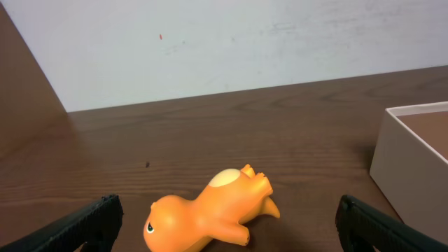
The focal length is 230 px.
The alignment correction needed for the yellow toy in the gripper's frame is four centimetres left and eleven centimetres down.
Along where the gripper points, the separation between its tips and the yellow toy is eight centimetres.
